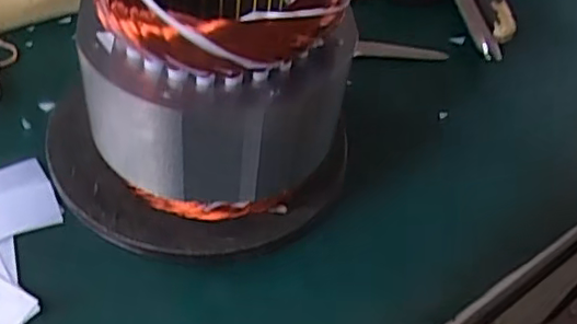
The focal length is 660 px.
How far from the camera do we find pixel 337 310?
0.382 m

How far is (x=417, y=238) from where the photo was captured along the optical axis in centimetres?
43.2

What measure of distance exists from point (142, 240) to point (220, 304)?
0.059 m

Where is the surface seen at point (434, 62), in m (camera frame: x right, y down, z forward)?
(0.112, -0.078, 0.542)

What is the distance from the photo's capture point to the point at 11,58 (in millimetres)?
480

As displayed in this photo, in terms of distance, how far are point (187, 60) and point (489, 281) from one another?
0.757 feet

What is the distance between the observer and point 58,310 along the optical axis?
355 mm

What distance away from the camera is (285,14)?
1.014 feet

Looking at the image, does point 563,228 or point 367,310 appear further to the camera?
point 563,228

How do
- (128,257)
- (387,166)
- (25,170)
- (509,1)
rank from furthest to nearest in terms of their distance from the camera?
(509,1) > (387,166) > (25,170) > (128,257)

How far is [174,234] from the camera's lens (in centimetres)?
38.5

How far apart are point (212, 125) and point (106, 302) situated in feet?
0.391

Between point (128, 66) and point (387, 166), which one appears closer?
point (128, 66)

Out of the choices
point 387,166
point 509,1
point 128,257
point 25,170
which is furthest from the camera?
point 509,1

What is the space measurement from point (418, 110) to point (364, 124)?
0.149 ft

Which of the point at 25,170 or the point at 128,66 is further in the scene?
the point at 25,170

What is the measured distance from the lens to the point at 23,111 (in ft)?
1.476

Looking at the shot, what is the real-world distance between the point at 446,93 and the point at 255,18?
0.239 m

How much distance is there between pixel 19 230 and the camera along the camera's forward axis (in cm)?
38.4

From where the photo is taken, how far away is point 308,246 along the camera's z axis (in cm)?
40.1

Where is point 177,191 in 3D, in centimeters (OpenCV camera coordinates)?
(-6.0, 1.6, 35.1)

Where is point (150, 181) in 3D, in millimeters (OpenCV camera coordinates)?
(-75, 10, 352)

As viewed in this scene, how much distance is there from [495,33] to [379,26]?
89mm
